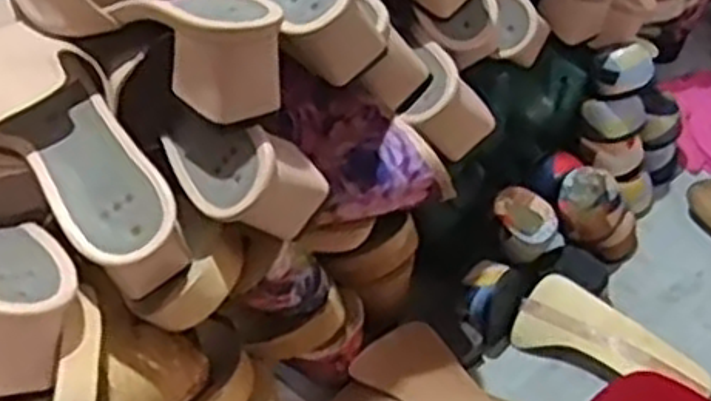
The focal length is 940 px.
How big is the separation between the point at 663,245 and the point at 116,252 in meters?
0.484

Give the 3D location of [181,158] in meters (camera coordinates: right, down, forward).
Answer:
(-0.102, -0.026, 0.563)

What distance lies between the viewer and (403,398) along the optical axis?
2.315 feet

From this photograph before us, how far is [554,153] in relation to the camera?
0.822 meters

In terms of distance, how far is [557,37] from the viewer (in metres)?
0.785

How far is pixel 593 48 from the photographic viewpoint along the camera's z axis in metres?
0.835

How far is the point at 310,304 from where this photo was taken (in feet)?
2.091

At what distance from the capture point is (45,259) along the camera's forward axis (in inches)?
20.50

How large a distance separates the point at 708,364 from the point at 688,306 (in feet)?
0.189

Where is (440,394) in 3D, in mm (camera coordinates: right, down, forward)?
(64, 143, 700)

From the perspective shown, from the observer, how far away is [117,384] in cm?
53.5

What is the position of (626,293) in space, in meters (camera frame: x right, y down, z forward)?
(0.227, 0.077, 0.772)

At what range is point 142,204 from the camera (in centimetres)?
53.0

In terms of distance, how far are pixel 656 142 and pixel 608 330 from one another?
0.211 metres

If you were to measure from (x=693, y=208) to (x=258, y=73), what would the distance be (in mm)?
471

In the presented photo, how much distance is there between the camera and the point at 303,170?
558 mm
